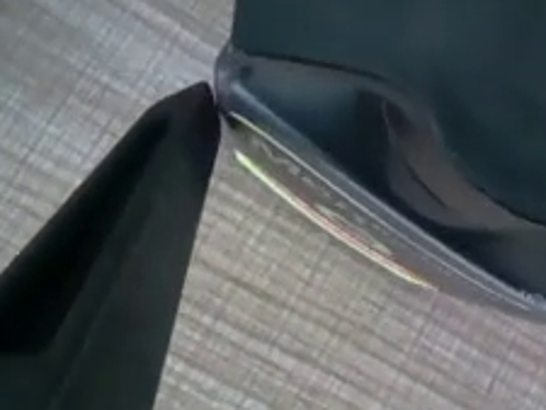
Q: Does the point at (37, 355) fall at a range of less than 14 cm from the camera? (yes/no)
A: yes
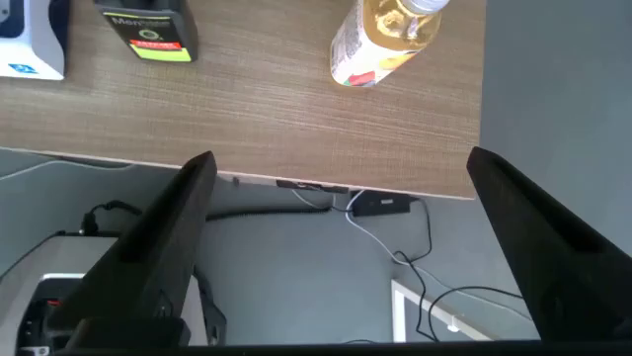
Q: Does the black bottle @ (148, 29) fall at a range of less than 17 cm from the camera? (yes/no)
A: no
